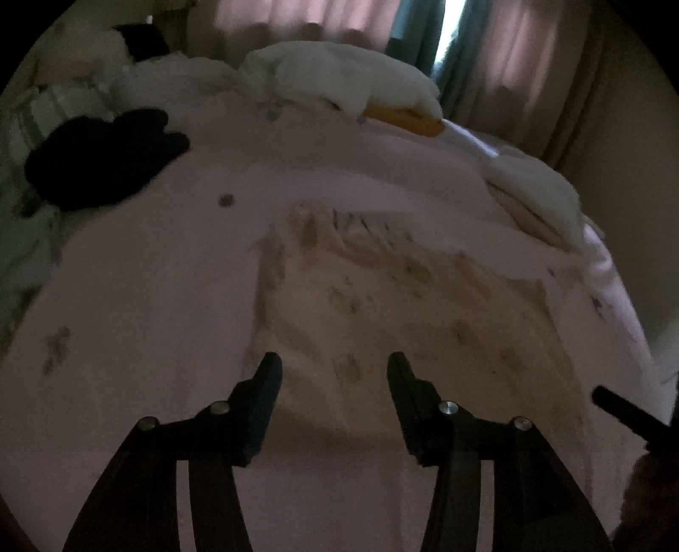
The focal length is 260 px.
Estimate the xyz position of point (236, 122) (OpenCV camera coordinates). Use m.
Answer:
(-0.217, -0.364, 0.450)

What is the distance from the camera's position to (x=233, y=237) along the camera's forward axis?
0.915 ft

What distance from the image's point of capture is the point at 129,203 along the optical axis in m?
0.28

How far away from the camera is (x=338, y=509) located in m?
0.12

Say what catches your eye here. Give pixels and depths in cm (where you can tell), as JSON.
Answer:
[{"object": "small beige printed garment", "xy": [407, 305], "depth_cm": 25.5}, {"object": "black garment", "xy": [102, 157]}, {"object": "pink bed cover", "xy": [148, 297], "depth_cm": 20.5}, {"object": "orange pillow", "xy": [403, 116], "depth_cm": 51.7}]

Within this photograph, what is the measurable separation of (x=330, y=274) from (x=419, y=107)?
57.5 centimetres

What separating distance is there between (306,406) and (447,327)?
0.518ft

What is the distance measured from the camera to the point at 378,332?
0.750 ft

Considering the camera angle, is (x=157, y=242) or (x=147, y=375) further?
(x=157, y=242)

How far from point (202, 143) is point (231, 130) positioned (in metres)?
0.07

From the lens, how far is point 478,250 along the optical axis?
36.2 cm

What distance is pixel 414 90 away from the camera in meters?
0.49

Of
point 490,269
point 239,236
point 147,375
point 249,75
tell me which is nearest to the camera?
point 147,375

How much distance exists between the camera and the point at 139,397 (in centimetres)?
14.7

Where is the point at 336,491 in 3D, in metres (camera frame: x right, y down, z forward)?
(0.000, 0.133, 0.133)

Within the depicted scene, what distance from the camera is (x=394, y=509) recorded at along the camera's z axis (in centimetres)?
12.7

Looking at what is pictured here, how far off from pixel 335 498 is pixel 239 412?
0.378 ft
